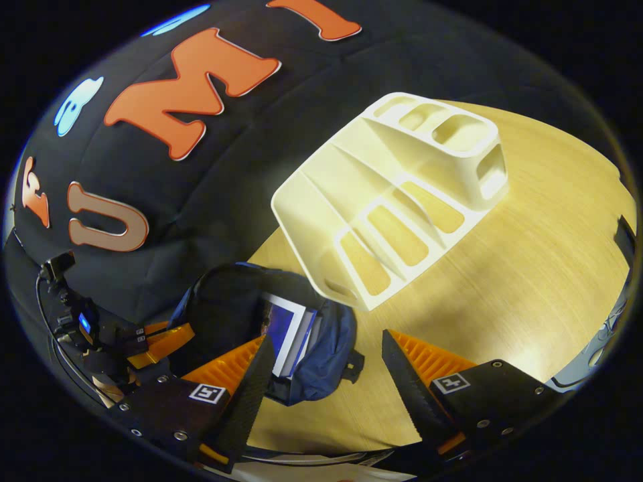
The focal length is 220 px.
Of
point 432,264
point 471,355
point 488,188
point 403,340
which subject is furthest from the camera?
point 432,264

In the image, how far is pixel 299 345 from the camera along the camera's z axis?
0.321 m

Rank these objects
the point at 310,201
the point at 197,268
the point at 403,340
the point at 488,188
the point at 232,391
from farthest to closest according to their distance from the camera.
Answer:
the point at 197,268
the point at 310,201
the point at 488,188
the point at 403,340
the point at 232,391

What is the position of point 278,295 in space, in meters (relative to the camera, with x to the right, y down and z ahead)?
(-0.084, 0.120, 0.398)

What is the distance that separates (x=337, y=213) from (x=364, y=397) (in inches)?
15.37

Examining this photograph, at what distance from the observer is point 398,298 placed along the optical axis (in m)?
0.315

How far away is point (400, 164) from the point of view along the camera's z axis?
1.302ft

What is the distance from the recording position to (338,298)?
11.26 inches

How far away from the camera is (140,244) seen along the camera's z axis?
48.9cm

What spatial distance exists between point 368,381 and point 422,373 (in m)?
0.264

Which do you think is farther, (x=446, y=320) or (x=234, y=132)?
(x=234, y=132)

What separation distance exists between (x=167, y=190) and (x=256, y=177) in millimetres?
246

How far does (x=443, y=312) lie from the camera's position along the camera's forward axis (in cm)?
25.5

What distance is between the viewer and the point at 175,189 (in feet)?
1.430

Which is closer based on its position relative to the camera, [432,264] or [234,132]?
[432,264]

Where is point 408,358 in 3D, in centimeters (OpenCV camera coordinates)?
(4.8, 7.2, 9.4)

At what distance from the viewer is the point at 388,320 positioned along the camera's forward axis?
12.06 inches

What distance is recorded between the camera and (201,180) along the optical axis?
459mm

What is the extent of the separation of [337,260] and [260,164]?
0.341 metres

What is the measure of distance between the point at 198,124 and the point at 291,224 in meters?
0.344

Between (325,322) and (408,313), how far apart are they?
5.13 inches

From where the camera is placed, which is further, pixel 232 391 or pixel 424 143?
pixel 424 143

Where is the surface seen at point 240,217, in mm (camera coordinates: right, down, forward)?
(-238, -81, 599)
